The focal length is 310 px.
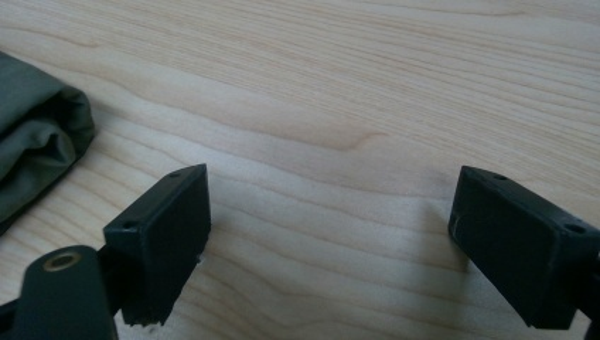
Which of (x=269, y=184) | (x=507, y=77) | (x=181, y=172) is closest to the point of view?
(x=181, y=172)

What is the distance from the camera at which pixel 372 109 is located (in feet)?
0.409

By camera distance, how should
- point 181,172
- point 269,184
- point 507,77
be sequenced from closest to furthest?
point 181,172, point 269,184, point 507,77

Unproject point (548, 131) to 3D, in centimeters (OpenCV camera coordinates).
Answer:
(9.7, -1.5, 11.9)

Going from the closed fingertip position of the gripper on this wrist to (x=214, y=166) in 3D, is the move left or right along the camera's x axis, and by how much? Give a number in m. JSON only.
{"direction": "left", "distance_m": 0.040}

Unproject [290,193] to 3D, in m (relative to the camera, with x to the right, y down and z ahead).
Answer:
(-0.003, 0.008, 0.108)

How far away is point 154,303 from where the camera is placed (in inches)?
2.51

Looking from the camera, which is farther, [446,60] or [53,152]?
[446,60]

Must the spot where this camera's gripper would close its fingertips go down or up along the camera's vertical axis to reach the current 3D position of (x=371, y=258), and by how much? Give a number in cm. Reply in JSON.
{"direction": "down", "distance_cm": 2.2}

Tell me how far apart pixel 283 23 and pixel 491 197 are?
0.121 metres

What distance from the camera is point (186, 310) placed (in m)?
0.091

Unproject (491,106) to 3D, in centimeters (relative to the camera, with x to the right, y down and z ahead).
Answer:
(7.9, -2.6, 12.5)

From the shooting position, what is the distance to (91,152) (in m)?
0.117

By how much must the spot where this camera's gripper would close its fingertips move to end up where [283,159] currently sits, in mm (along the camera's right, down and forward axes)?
(-15, -10, 2)

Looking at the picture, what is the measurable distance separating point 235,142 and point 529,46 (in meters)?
0.140

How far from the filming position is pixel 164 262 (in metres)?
0.067

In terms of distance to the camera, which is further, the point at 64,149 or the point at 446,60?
the point at 446,60

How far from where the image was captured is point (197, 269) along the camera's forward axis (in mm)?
97

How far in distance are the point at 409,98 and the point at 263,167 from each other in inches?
2.64

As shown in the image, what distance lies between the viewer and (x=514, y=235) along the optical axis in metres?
0.067

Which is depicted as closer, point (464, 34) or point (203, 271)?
point (203, 271)

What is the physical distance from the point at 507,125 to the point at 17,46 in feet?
0.720

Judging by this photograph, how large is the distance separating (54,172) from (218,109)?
0.198 feet

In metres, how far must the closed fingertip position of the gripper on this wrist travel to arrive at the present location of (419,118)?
0.049

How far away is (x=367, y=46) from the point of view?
0.142 meters

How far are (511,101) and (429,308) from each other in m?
0.092

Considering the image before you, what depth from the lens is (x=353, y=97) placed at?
0.420ft
